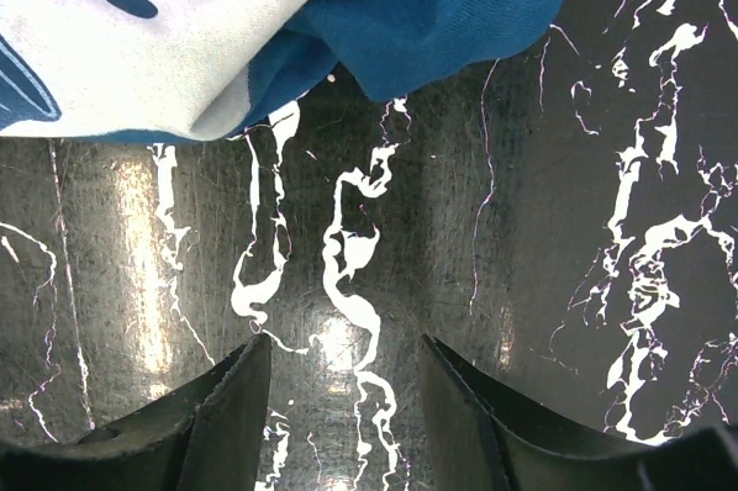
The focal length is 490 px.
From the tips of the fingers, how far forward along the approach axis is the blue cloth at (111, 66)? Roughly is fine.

0.04 metres

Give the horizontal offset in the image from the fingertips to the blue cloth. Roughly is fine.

0.06 metres to the left

